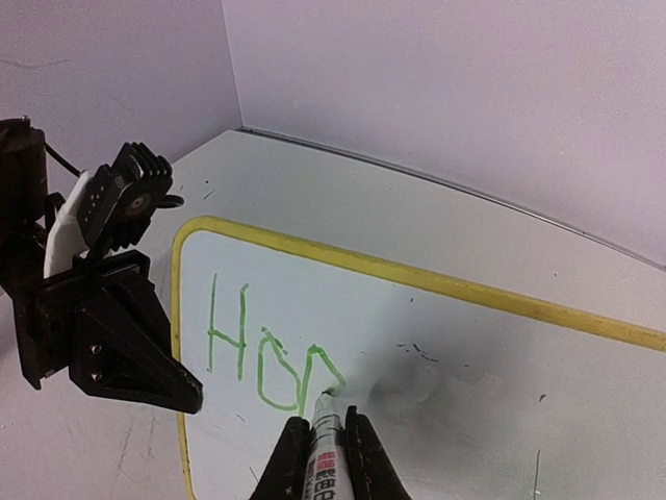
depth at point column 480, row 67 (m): 0.410
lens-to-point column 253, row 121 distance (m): 0.736
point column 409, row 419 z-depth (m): 0.126
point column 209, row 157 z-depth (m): 0.622
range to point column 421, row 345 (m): 0.118
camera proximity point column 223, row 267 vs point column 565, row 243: point column 223, row 267
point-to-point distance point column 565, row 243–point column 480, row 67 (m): 0.262
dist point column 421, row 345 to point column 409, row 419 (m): 0.033
